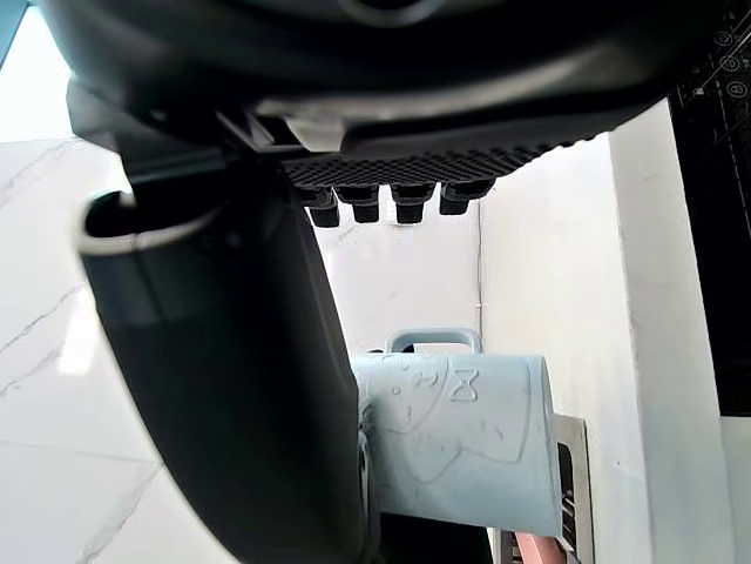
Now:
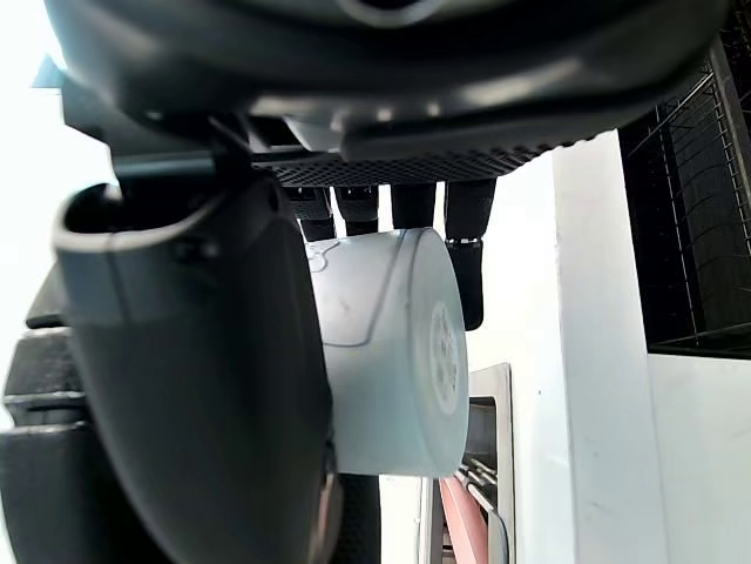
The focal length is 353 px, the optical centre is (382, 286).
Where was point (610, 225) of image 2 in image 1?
[684, 310]
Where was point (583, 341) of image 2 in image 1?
[661, 424]
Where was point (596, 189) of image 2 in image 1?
[669, 274]
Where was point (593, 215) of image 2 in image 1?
[666, 300]
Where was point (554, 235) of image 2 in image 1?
[628, 320]
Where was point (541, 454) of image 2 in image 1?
[622, 518]
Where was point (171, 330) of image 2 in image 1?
on the gripper
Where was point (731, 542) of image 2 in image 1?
out of view
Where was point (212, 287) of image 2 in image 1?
on the gripper
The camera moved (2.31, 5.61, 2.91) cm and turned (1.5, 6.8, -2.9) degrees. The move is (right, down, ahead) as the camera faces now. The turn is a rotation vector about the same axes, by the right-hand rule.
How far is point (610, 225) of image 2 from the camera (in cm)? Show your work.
Match in image 1: (684, 310)
Lens distortion: small
With the camera's turn undone = (684, 310) rotated by (-1.5, -6.8, 2.9) degrees = (617, 330)
Disparity in y = 330 - 225 = 105 px
Pixels from centre = 330 - 286 = 44 px
Depth = (focal length * move down - pixels from centre * move ahead) / disparity = (353 * 5.61 - 44 * 2.91) / 105 = (1980.33 - 128.04) / 105 = 1852.29 / 105 = 17.6 cm
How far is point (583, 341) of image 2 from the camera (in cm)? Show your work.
Match in image 1: (661, 424)
Lens distortion: small
With the camera's turn undone = (661, 424) rotated by (-1.5, -6.8, 2.9) degrees = (594, 435)
Disparity in y = 435 - 341 = 94 px
Pixels from centre = 435 - 286 = 149 px
Depth = (focal length * move down - pixels from centre * move ahead) / disparity = (353 * 5.61 - 149 * 2.91) / 94 = (1980.33 - 433.59) / 94 = 1546.74 / 94 = 16.5 cm
